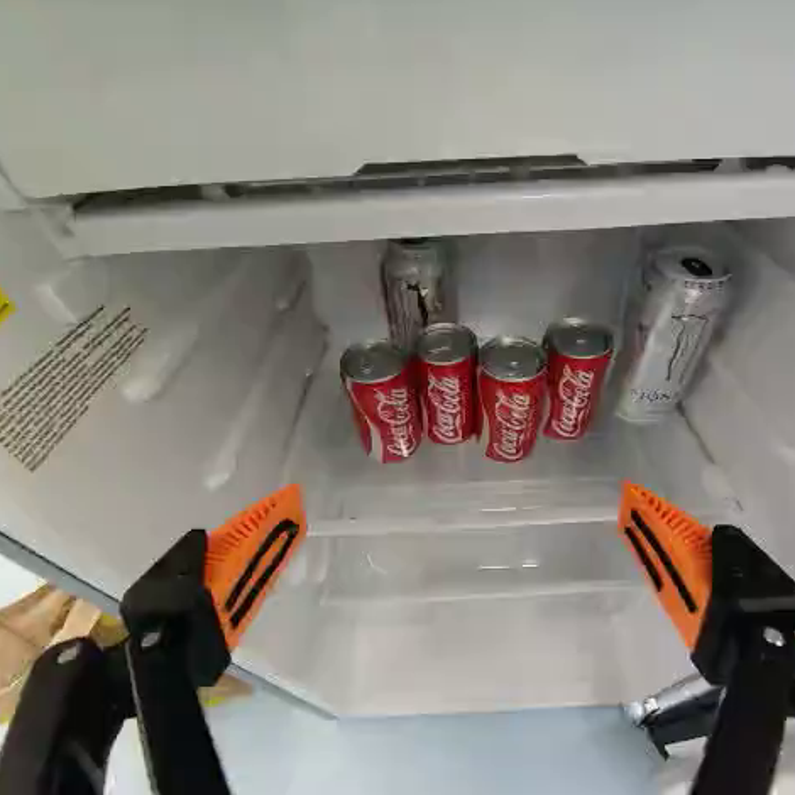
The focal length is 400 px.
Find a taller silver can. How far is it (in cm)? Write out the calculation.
Location: (672, 334)
Edges: (659, 417), (694, 245)
Span in the image = √((694 - 659)² + (417 - 245)²) = 176 px
Real span ≈ 14.7 cm
Depth = focal length · real span / span in the image = 400 · 14.7 / 176 = 33.4 cm
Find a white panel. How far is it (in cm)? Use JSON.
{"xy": [459, 75], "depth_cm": 12.4}
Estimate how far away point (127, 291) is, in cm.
20.3
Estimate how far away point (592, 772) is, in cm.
49.9
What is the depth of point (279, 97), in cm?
12.4
